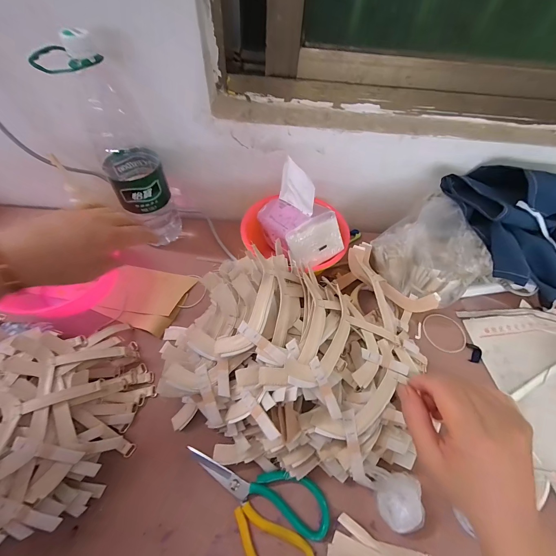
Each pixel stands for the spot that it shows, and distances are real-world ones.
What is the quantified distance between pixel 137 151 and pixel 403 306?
0.503 m

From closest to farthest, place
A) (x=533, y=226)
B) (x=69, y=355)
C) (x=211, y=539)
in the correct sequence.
(x=211, y=539) → (x=69, y=355) → (x=533, y=226)

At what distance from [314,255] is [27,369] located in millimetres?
420

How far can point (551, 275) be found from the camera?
447 millimetres

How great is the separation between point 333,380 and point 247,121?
404 millimetres

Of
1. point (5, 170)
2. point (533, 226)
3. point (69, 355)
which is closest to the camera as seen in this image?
point (69, 355)

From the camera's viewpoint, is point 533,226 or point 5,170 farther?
point 5,170

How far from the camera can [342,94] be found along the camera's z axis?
45.4 centimetres

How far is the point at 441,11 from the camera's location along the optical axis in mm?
402

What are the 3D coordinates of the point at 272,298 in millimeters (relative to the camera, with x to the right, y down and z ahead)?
(-7, 26, 361)

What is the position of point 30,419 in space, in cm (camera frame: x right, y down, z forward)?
(-29.5, 16.8, 33.4)

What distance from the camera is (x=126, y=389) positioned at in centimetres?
40.8

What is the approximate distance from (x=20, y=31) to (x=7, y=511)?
677 mm

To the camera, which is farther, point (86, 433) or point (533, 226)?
point (533, 226)

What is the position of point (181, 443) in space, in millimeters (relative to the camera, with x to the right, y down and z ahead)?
(-131, 225, 382)

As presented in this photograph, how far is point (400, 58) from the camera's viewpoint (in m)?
0.420

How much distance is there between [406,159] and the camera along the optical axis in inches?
19.27

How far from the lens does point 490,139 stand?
1.492 feet

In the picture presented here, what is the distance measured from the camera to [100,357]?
39.6 centimetres

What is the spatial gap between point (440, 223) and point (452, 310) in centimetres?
17.6

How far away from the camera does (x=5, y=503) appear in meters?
0.300

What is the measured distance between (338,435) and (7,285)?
13.99 inches
